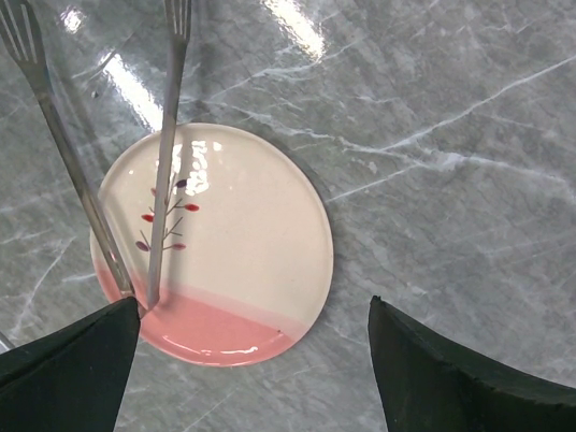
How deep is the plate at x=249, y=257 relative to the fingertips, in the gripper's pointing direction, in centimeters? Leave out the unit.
14.2
